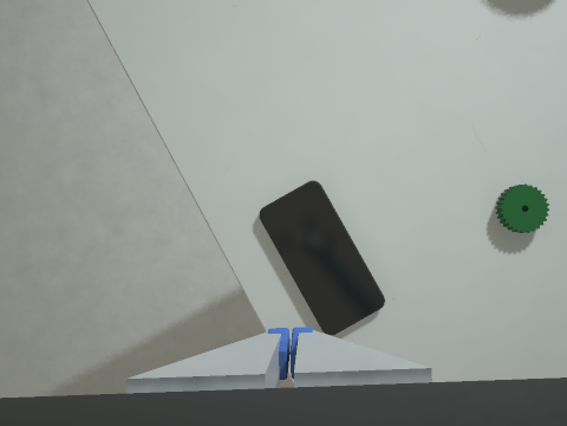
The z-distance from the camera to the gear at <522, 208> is 16 in.
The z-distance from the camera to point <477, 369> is 16 in.
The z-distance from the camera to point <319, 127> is 17 in.
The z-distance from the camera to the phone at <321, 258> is 16 in.
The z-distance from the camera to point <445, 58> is 16 in.
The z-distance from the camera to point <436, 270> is 16 in.
